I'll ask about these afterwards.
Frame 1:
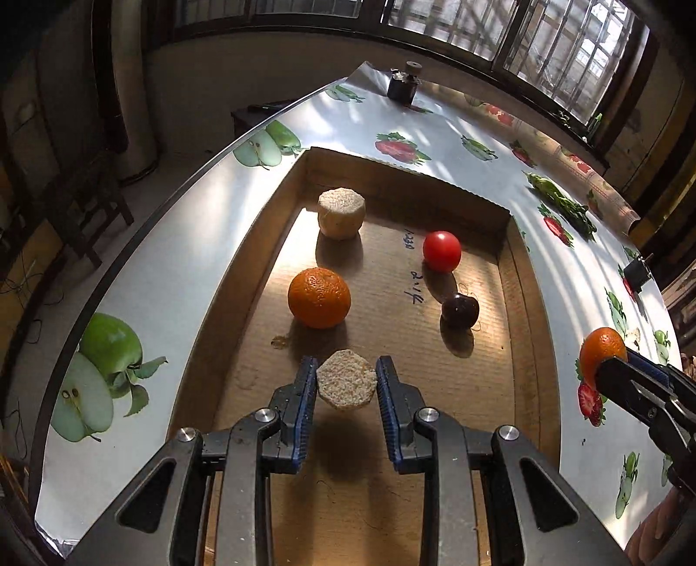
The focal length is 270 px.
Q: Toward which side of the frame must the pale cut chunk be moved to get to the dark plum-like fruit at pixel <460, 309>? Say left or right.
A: Right
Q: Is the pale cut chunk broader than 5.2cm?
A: No
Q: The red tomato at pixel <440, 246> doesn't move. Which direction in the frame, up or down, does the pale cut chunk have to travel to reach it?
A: Up
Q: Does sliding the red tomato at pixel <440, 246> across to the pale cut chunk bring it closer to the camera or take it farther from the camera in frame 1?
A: Closer
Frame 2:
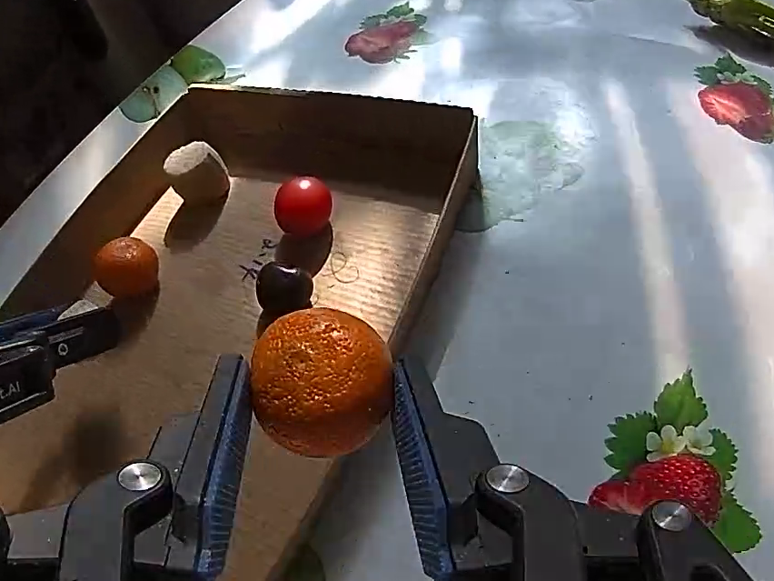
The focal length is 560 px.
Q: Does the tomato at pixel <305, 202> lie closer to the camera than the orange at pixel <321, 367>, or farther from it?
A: Farther
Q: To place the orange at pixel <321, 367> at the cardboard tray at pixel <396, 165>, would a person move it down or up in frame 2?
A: Up
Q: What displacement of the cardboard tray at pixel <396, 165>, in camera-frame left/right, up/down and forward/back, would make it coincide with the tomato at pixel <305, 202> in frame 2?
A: Left by 5.0cm, down by 2.2cm, back by 3.2cm
